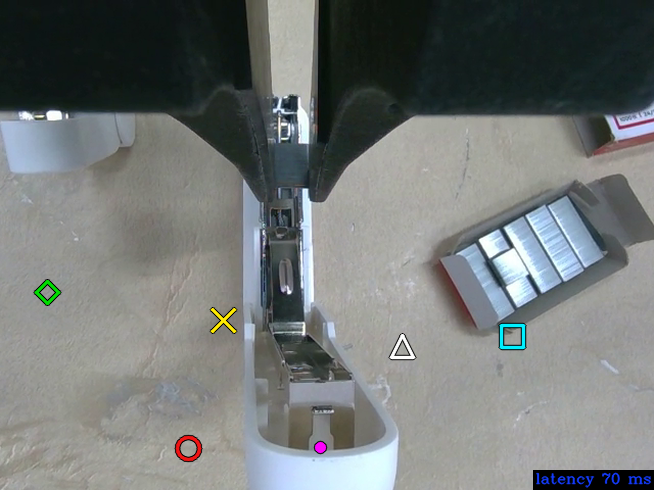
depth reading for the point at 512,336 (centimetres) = 21.0
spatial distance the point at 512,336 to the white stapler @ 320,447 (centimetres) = 15.6
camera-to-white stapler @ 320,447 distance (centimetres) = 7.8
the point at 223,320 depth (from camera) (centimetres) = 18.7
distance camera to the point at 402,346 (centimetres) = 20.0
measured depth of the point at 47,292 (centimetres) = 17.6
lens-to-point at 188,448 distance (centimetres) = 17.6
